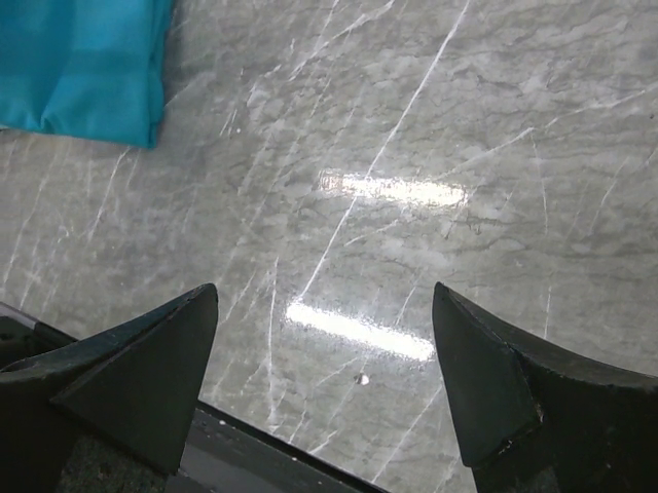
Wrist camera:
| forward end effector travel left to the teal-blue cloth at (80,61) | 323 millimetres. |
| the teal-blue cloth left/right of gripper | Left. |
